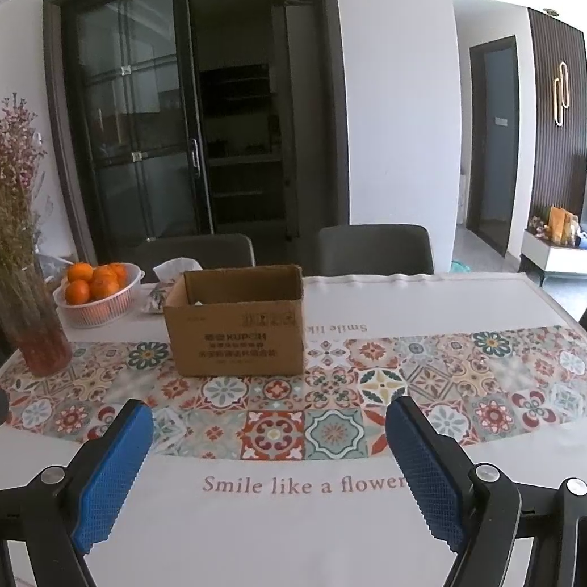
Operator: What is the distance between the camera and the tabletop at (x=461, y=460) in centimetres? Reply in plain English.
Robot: From the viewpoint of this photo, the tabletop at (x=461, y=460) is 8.1 cm away.
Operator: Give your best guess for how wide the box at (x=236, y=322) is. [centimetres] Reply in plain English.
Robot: For the box at (x=236, y=322), the width is 23.0 cm.
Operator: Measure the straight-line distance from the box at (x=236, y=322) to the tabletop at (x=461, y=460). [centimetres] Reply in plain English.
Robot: The straight-line distance between the box at (x=236, y=322) and the tabletop at (x=461, y=460) is 50.0 cm.
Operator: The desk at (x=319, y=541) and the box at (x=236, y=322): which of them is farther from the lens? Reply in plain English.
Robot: Of the desk at (x=319, y=541) and the box at (x=236, y=322), the more distant from the viewpoint is the box.
